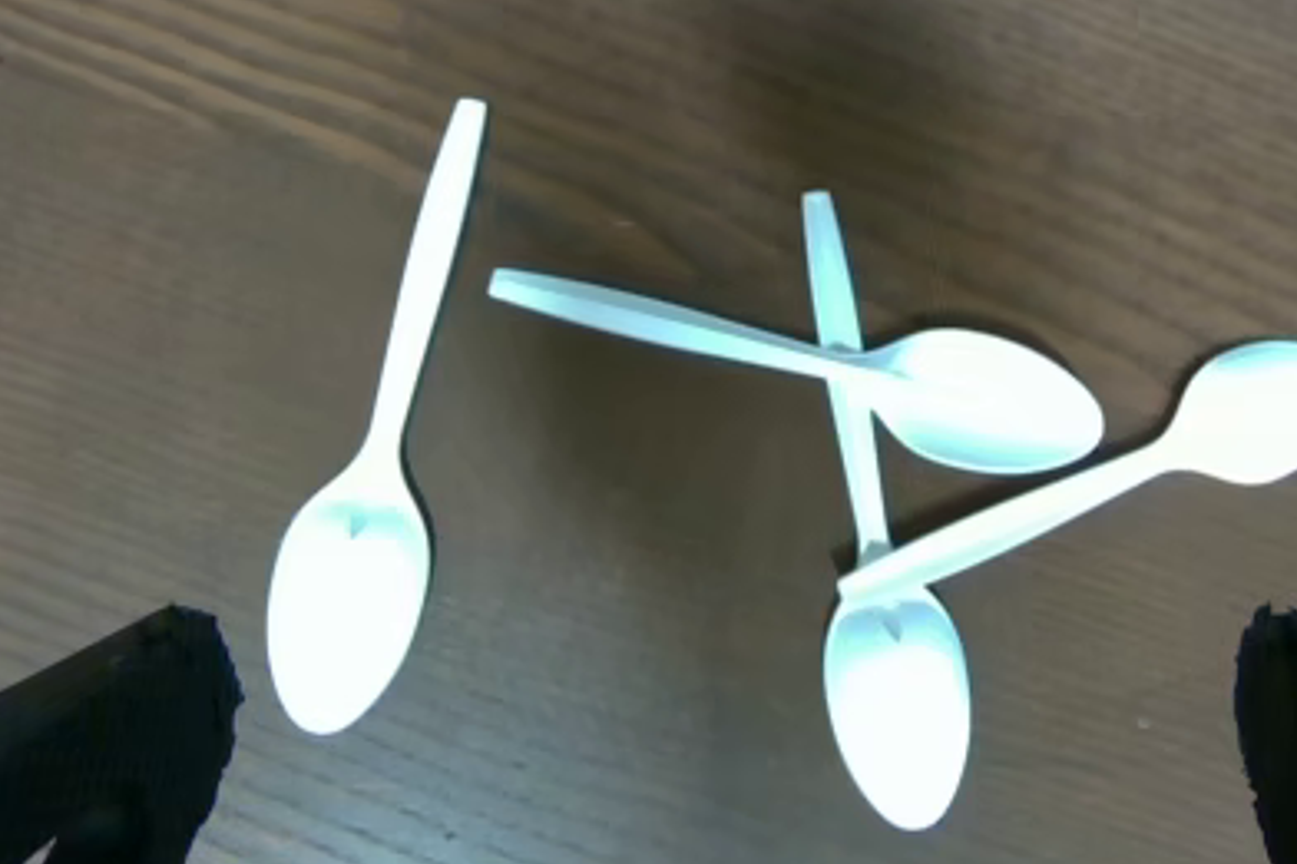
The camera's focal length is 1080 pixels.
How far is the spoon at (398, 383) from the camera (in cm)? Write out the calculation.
Real size ≈ 17.1 cm
Endpoints: (311, 733), (469, 100)
Apparent size = √((469 - 311)² + (733 - 100)²) = 652 px
Distance from the camera = focal length · real size / apparent size = 1080 · 17.1 / 652 = 28.3 cm
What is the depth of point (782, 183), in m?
0.314
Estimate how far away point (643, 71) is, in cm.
31.9
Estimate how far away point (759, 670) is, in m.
0.276
